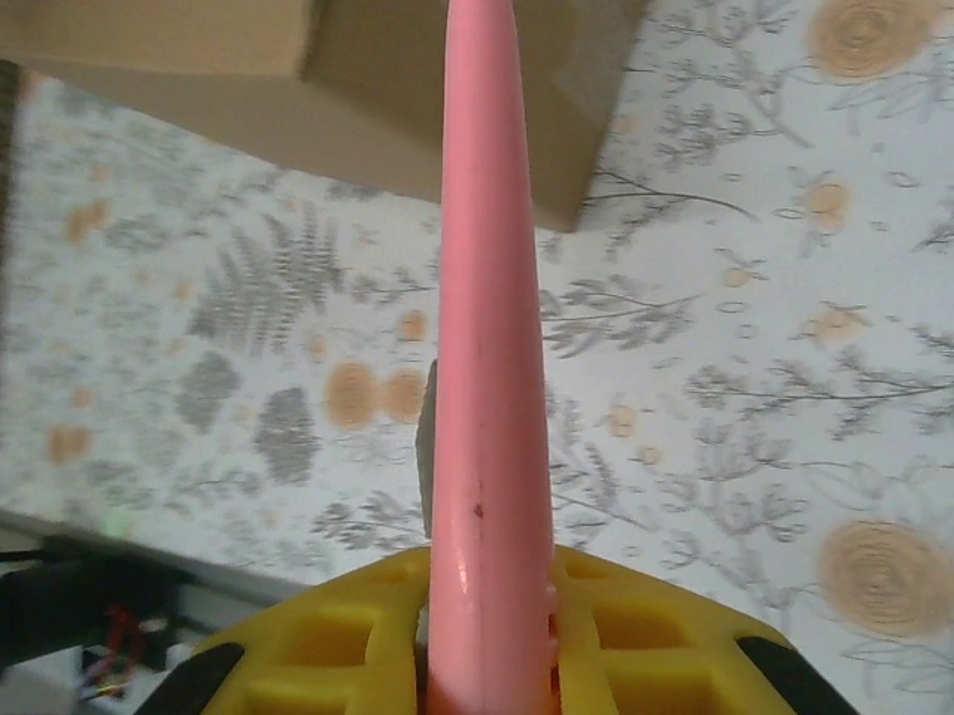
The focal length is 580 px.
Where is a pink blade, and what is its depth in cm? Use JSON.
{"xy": [492, 551], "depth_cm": 6.8}
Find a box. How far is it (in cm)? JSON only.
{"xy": [325, 88], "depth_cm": 15.6}
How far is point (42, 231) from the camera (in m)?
0.57
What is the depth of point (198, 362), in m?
0.42
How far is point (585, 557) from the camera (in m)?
0.09
